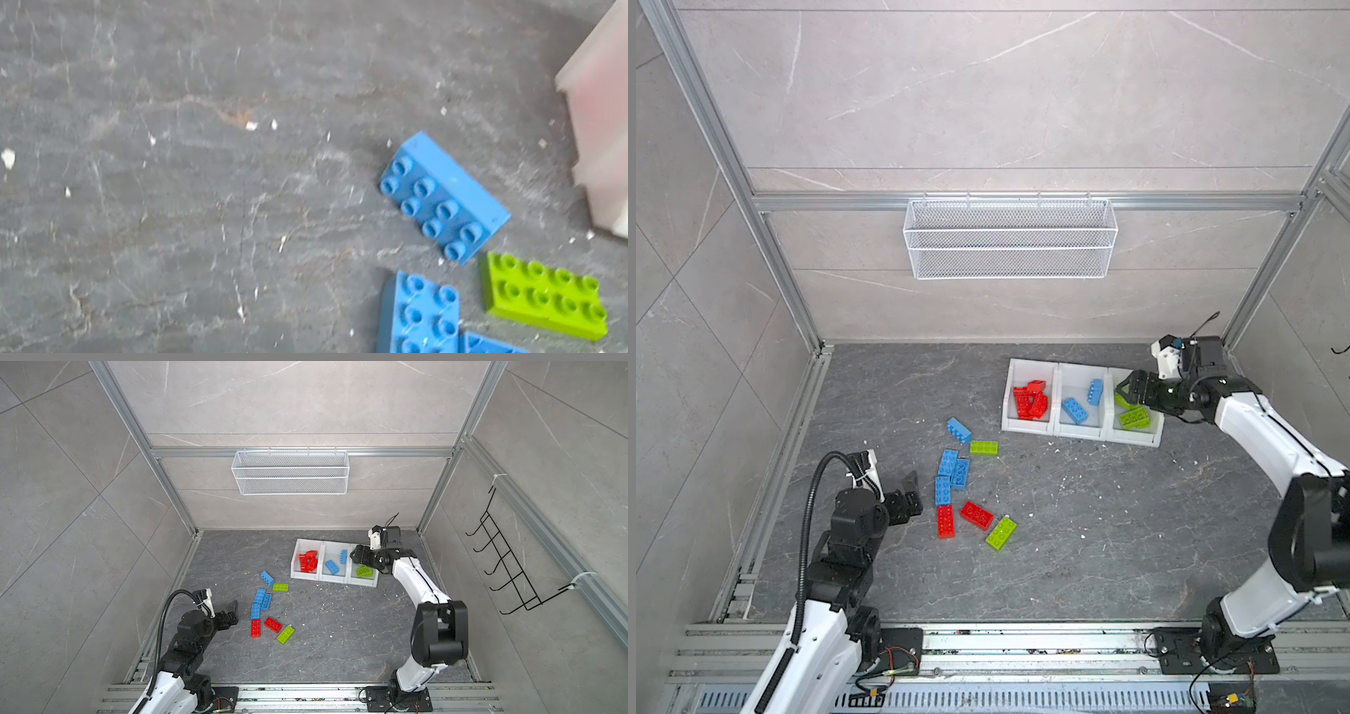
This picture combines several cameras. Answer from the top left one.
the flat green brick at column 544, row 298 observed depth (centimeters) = 28.0
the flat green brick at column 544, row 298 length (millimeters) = 67
